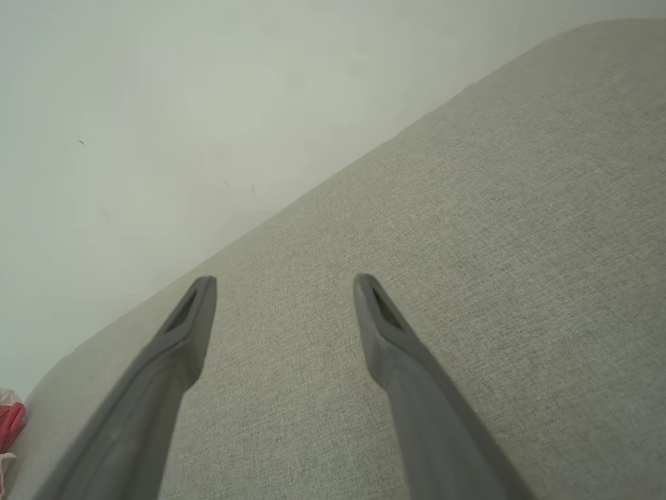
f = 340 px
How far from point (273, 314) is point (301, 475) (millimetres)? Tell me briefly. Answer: Approximately 136 millimeters.
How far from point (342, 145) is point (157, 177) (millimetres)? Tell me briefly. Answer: Approximately 350 millimeters.
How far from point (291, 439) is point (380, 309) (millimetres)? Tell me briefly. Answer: Approximately 152 millimeters.
